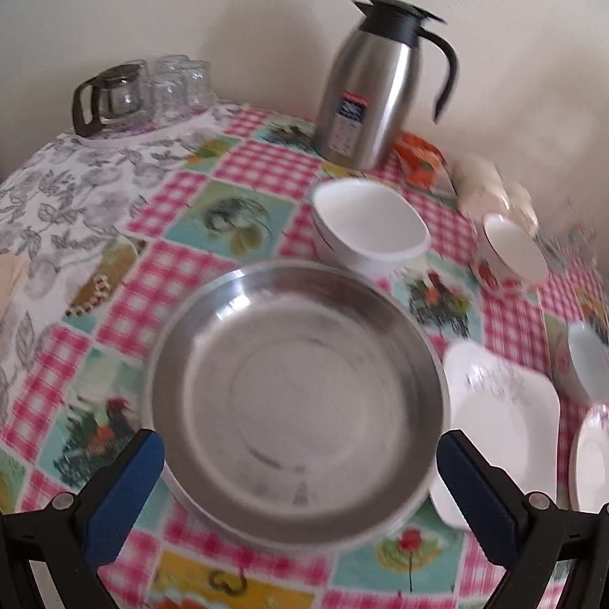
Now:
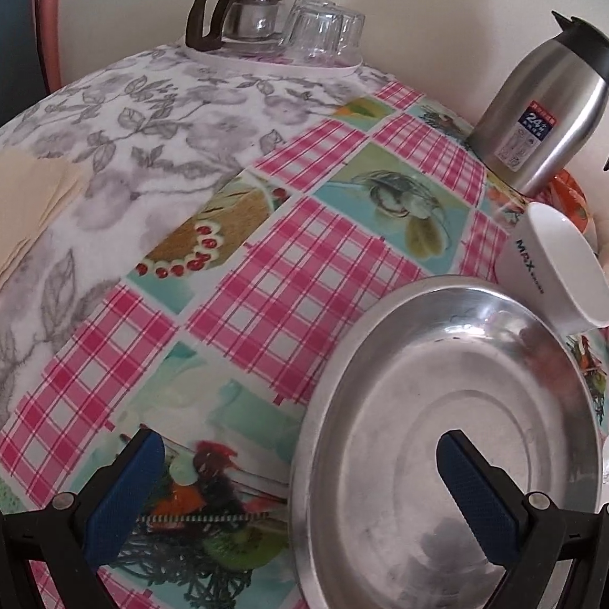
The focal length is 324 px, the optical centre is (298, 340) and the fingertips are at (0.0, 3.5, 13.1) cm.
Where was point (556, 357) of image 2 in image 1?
[365, 296]
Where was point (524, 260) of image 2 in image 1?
[319, 231]
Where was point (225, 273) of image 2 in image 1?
[112, 303]
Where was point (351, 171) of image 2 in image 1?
[193, 209]
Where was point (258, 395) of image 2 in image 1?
[136, 367]
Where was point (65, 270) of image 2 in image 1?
[26, 325]
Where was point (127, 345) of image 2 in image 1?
[66, 357]
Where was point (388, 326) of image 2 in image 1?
[196, 312]
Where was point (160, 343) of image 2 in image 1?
[82, 351]
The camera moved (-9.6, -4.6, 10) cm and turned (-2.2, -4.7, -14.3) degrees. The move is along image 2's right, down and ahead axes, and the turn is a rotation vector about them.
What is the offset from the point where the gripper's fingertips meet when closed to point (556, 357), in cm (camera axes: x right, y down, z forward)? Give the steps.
Match in image 1: (365, 296)
Lens distortion: too large to triangulate
Estimated depth: about 17.9 cm
Right of the camera: about 18.7 cm
Down from the camera: about 1.3 cm
From the fingertips = (right, down, depth) - fingertips = (18.7, 1.3, 17.9) - (0.0, 3.5, 13.1) = (18.7, -2.2, 4.8) cm
Between the fingers? no
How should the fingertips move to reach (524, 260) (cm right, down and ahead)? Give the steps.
Match in image 1: (319, 231)
Lens distortion: too large to triangulate
Estimated depth: about 18.9 cm
Right of the camera: about 16.6 cm
Down from the camera: about -5.8 cm
From the fingertips = (right, down, depth) - fingertips = (16.6, -5.8, 18.9) - (0.0, 3.5, 13.1) = (16.6, -9.3, 5.8) cm
Between the fingers? no
